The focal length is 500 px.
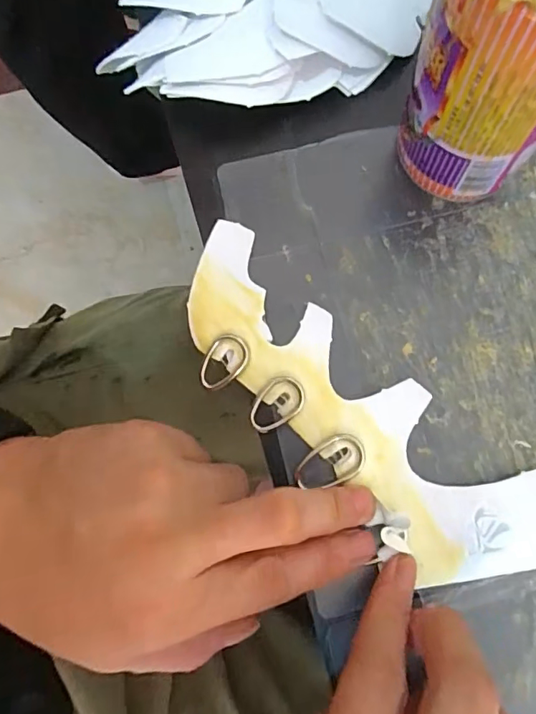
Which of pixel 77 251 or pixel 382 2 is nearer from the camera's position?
pixel 382 2

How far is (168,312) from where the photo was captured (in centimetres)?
37.0

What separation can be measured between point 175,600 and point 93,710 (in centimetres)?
21.6

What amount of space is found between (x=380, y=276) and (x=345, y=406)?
67 millimetres

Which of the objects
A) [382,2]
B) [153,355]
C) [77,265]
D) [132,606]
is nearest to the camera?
[132,606]

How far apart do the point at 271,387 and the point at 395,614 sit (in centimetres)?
10.4

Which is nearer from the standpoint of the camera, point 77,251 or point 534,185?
point 534,185

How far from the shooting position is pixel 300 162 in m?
0.254

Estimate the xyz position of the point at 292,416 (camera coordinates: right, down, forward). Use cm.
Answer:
(1.2, 2.6, 22.9)

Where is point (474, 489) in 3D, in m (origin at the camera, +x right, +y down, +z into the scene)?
(0.091, 0.057, 0.214)

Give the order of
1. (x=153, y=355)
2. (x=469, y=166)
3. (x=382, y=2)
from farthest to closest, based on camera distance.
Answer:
1. (x=153, y=355)
2. (x=382, y=2)
3. (x=469, y=166)

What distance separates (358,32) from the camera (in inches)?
9.25

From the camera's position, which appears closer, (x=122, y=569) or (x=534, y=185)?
(x=122, y=569)

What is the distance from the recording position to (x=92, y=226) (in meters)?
1.081

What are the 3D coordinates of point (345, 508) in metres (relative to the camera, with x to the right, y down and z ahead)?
(0.033, 0.062, 0.208)

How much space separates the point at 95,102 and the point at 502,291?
2.483 feet

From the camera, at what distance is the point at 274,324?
0.236 m

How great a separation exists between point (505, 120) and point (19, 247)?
1.116 meters

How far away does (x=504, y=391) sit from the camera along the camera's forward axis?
22.4cm

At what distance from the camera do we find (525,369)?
8.88 inches

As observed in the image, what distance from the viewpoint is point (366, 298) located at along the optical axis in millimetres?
239

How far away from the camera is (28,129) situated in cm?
109.8
